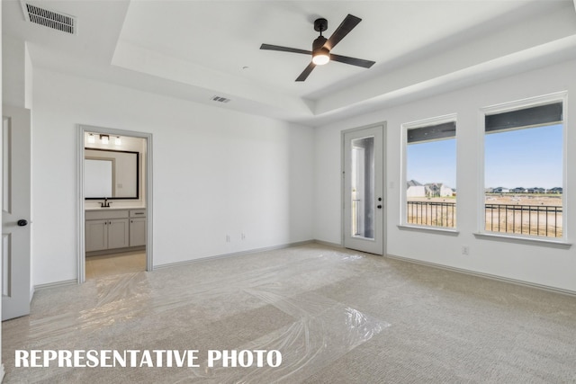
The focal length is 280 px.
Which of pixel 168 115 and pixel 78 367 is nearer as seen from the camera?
pixel 78 367

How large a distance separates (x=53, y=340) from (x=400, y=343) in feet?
9.40

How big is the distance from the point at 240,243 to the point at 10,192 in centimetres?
330

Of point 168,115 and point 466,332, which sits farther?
point 168,115

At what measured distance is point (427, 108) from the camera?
4547 mm

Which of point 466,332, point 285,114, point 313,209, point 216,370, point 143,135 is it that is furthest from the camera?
point 313,209

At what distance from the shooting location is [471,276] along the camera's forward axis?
13.1 feet

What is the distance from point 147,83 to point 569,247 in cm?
576

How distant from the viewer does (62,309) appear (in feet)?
9.41

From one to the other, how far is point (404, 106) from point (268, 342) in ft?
14.2

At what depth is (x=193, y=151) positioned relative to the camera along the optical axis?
15.4 ft

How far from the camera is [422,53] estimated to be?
145 inches

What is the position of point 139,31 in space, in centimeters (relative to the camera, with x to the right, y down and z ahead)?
(-169, -183, 316)

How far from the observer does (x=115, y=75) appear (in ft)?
12.0

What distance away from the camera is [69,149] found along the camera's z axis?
3637mm

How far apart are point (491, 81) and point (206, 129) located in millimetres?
4380

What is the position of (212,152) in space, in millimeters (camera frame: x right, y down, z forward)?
(-1326, -699, 4910)

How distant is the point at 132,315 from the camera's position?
277cm

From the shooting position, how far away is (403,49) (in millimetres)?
3568

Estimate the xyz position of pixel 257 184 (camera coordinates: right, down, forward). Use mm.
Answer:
(-603, -144, 5562)

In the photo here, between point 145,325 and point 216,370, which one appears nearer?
point 216,370

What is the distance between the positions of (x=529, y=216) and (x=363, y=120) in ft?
9.91

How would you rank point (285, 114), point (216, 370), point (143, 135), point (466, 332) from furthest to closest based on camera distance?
point (285, 114) → point (143, 135) → point (466, 332) → point (216, 370)
